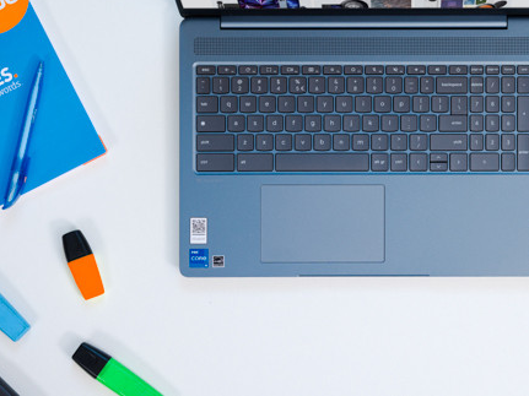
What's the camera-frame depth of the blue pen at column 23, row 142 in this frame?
About 0.900 m
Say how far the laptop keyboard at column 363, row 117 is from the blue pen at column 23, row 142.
About 0.331 m
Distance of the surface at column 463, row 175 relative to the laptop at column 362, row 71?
About 0.139 m
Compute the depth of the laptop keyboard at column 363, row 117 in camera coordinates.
About 0.893 m
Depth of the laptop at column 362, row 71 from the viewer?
About 0.894 m
